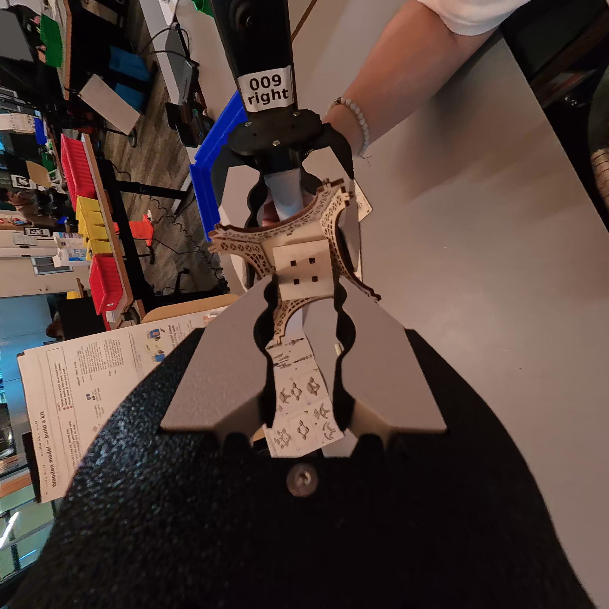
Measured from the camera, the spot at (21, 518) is 160.9 inches away.
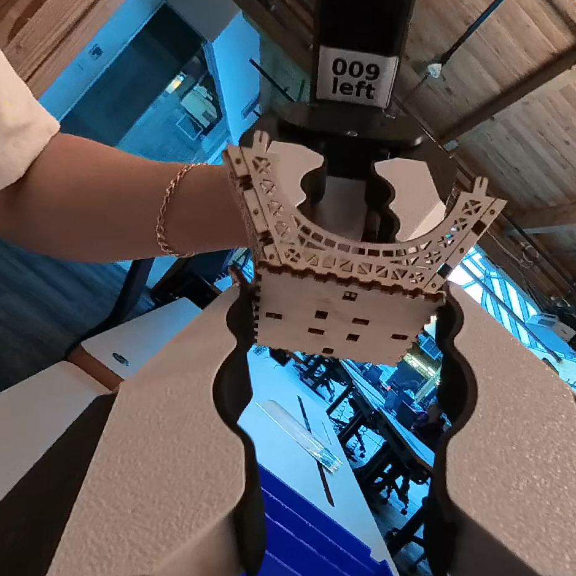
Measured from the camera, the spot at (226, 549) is 2.7 inches away.
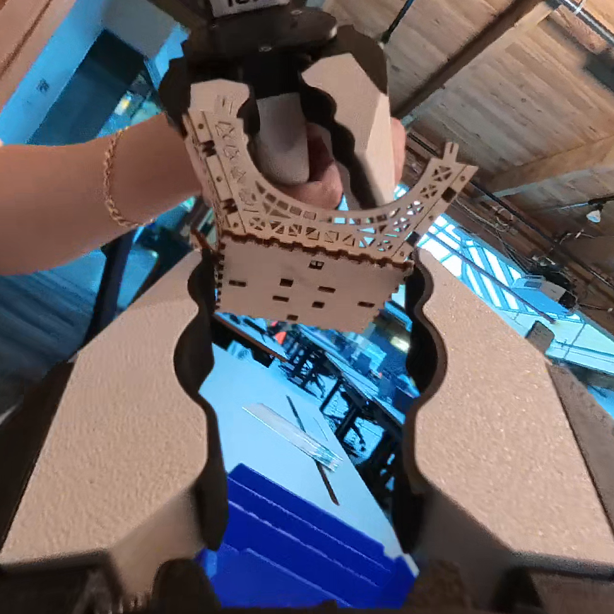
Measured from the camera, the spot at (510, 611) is 2.6 inches away.
